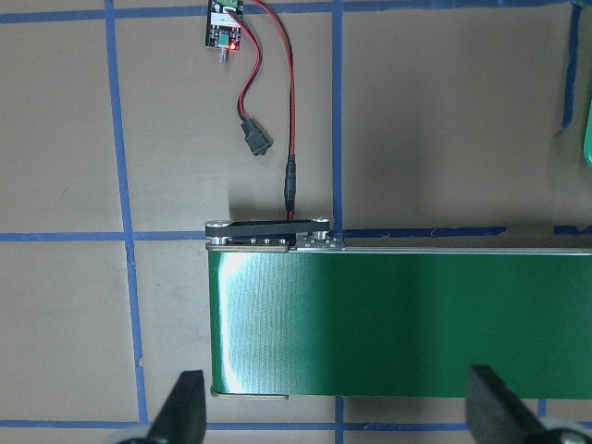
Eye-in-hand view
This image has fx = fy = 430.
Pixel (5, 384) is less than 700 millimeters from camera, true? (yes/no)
Yes.
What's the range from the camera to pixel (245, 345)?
Roughly 427 millimeters.
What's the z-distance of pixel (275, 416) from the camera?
Roughly 518 millimeters.
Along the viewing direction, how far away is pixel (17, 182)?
Roughly 482 millimeters.
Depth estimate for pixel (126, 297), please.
Roughly 500 millimeters.
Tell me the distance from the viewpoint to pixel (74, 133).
Roughly 471 millimeters.
